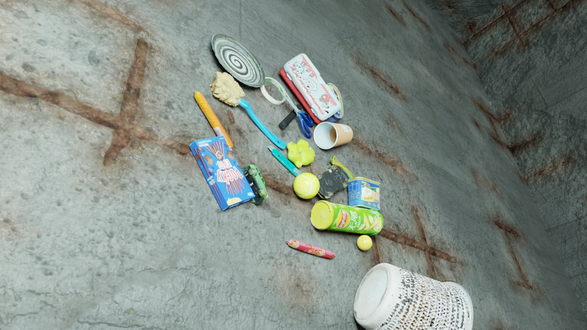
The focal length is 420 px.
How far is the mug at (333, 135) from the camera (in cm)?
124.4
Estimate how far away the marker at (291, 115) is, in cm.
117.7
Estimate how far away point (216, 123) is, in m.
0.95
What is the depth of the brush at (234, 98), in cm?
105.2
